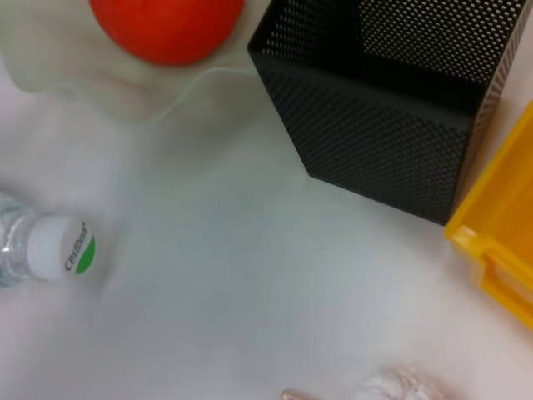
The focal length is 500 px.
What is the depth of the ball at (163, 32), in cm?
27.2
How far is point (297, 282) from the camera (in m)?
0.241
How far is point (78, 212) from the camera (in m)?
0.283
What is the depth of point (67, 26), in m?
0.288
